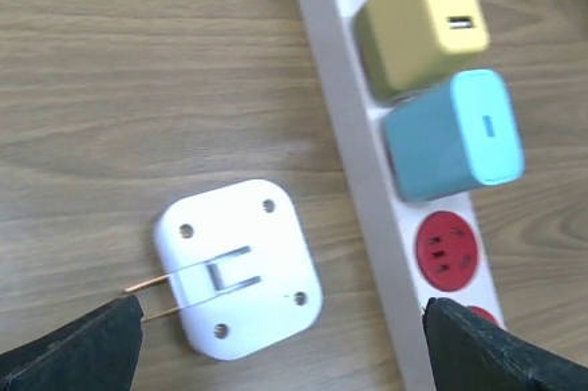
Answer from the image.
Measure the sideways offset of the yellow adapter near 423,19 from the jaws. I need it in cm. Reply in plain English.
That's 5 centimetres right.

The white plug near 236,268 is to the right of the end effector, true? Return a boolean.
false

how far is the hand from the teal adapter near 456,134 at the finger tips
I need it in cm. Reply in plain English.
I estimate 9 centimetres.

From the fingertips, how far forward (along the gripper axis) is the yellow adapter near 423,19? I need it in cm. Reply in plain English.
Estimated 10 centimetres.

